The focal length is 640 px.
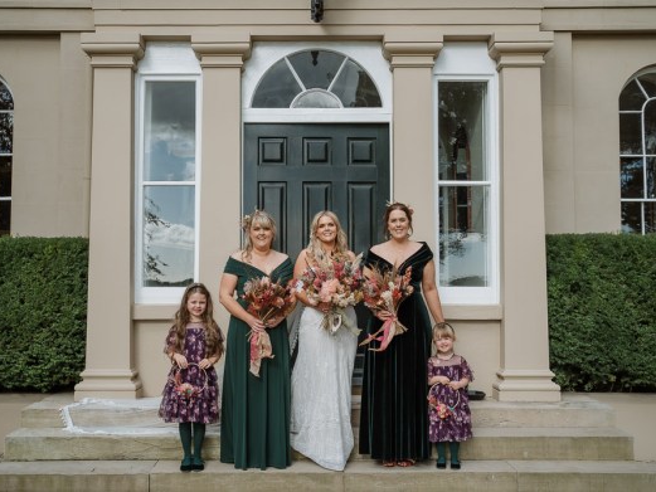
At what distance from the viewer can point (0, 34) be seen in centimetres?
703

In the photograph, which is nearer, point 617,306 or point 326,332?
point 326,332

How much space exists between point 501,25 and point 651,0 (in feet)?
6.75

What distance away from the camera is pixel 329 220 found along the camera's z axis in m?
5.11

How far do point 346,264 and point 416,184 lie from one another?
5.57 feet

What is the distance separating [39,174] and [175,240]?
6.22 feet

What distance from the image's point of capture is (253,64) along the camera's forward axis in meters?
6.46

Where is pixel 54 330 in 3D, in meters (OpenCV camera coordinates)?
(-2.63, 0.81, 6.08)

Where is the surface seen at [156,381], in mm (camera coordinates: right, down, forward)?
(-1668, 1324, 6172)

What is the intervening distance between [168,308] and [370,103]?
2905mm

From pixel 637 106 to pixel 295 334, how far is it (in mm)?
4839

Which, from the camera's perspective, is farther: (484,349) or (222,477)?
(484,349)

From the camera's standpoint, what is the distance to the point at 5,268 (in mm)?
6095

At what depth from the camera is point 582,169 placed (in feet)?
23.3

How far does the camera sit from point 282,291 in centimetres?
491

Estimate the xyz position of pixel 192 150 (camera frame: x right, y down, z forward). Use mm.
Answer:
(-1386, -975, 6465)

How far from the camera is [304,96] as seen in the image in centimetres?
658

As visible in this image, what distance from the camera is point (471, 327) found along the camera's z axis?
20.6 feet

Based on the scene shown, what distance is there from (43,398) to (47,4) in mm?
4192

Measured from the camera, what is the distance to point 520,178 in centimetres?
621

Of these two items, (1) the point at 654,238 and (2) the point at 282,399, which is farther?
(1) the point at 654,238
